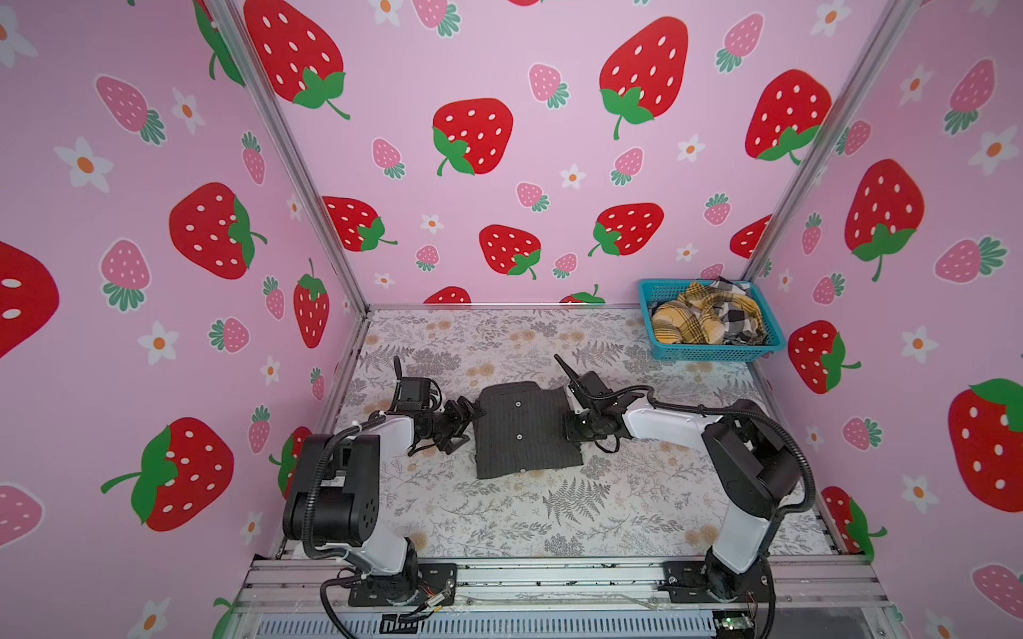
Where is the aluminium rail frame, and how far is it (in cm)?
(276, 584), 76.6 cm
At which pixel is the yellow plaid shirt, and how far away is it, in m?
(697, 315), 1.081 m
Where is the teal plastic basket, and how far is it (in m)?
(653, 292), 1.179 m
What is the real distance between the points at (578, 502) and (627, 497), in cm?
10.9
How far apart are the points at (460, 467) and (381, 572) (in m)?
0.316
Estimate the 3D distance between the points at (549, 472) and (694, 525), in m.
0.325
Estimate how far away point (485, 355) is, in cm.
112.2
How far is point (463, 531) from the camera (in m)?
0.821
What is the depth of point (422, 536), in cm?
81.5
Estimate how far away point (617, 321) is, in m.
1.203
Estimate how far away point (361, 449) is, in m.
0.492
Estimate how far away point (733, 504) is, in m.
0.524
